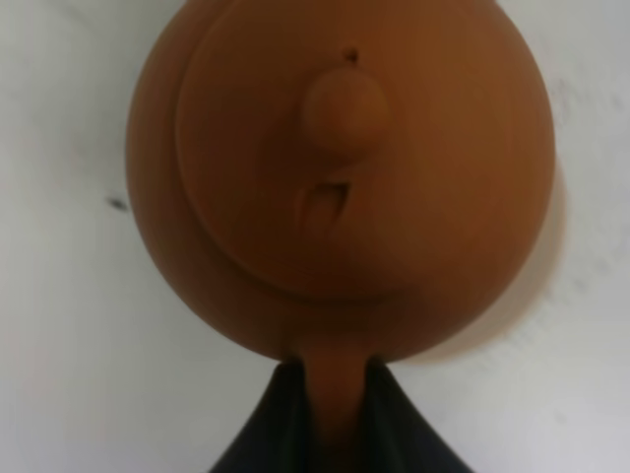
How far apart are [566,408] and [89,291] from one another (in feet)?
0.641

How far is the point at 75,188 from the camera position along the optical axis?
25.0 centimetres

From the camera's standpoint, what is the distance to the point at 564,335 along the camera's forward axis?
22.6 cm

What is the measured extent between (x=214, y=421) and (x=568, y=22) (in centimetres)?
20.5

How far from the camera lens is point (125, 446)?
9.91 inches

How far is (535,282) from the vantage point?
0.227m

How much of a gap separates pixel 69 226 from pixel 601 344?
216mm

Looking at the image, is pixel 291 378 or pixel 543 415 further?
pixel 543 415

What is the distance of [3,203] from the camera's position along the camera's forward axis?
0.255 meters

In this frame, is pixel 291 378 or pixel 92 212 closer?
pixel 291 378

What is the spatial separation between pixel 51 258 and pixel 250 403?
0.103 metres

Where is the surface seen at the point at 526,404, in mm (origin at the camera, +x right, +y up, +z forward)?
(78, -63, 229)

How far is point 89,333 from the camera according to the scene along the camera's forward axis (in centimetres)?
25.2

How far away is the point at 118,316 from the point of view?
25.0 centimetres

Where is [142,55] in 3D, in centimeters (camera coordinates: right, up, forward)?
(-7.2, 7.4, 24.4)

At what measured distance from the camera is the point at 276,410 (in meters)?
0.099
